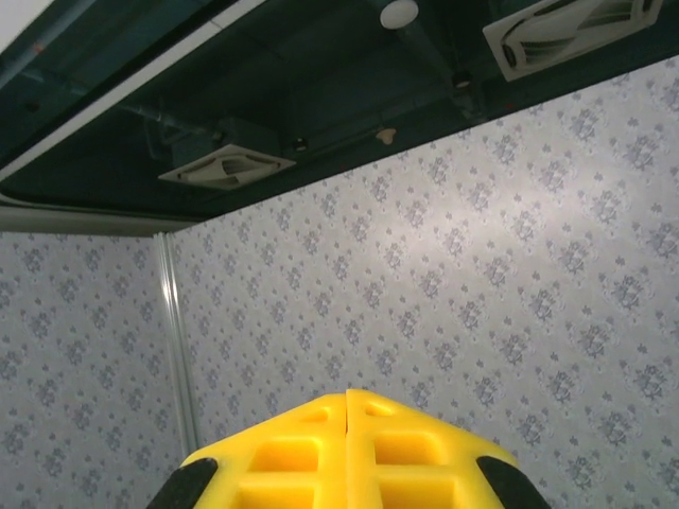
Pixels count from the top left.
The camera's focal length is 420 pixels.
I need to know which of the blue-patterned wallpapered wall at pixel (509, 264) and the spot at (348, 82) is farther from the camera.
The spot at (348, 82) is deeper.
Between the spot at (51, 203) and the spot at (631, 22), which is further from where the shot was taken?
The spot at (51, 203) is further.
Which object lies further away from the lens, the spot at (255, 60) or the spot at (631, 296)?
It's the spot at (255, 60).
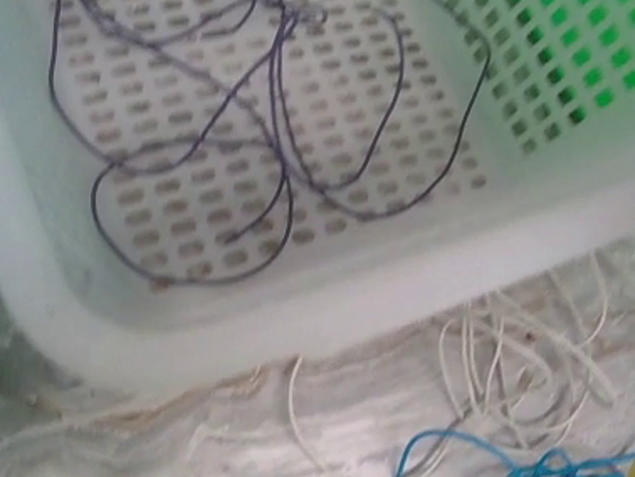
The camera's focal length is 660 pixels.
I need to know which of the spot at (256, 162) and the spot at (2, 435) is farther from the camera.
The spot at (256, 162) is deeper.
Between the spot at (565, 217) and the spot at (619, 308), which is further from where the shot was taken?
The spot at (619, 308) is further.
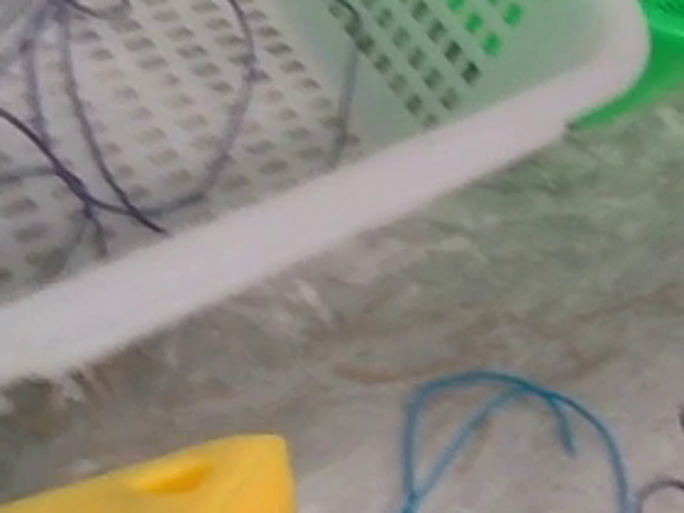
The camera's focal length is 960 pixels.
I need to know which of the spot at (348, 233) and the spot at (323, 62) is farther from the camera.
The spot at (323, 62) is deeper.
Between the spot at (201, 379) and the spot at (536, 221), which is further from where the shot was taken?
The spot at (536, 221) is further.
